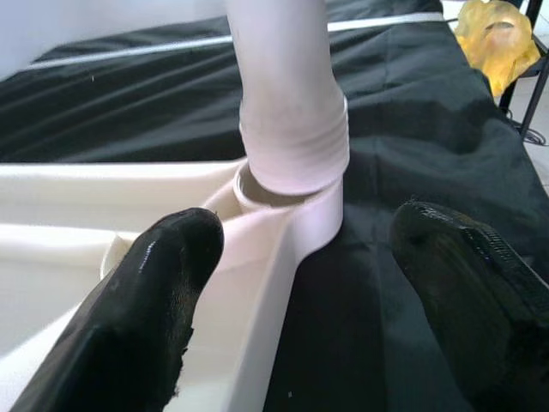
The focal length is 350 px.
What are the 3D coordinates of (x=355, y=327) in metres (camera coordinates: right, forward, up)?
(0.039, 0.174, -0.061)

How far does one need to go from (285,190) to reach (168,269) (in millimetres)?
106

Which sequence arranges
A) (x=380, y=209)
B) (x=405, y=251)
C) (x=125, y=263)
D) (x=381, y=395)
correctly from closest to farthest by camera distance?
(x=125, y=263) → (x=405, y=251) → (x=381, y=395) → (x=380, y=209)

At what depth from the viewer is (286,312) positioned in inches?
7.30

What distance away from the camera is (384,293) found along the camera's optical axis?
184 millimetres

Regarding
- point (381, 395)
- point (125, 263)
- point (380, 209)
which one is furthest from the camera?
point (380, 209)

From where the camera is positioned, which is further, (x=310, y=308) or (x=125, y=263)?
(x=310, y=308)

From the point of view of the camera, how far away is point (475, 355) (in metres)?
0.069

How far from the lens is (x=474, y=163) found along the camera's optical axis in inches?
9.48

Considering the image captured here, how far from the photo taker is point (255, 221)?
17.4cm

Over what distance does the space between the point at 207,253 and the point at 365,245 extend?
5.50 inches

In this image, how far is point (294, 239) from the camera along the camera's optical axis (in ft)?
0.614

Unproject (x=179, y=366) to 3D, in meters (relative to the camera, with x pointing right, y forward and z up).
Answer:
(-0.021, 0.074, -0.034)

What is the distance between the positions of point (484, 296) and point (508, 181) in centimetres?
19.5

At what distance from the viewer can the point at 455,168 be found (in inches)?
9.52

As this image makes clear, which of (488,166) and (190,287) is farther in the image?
(488,166)

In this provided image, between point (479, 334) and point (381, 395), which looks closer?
point (479, 334)

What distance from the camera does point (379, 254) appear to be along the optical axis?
202mm

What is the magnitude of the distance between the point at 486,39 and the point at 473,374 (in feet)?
3.370

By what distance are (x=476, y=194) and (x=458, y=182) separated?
15 mm

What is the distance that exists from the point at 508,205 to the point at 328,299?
0.124m

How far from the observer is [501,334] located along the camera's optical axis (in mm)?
62

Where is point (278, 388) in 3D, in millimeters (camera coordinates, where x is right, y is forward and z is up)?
(0, 158, -83)
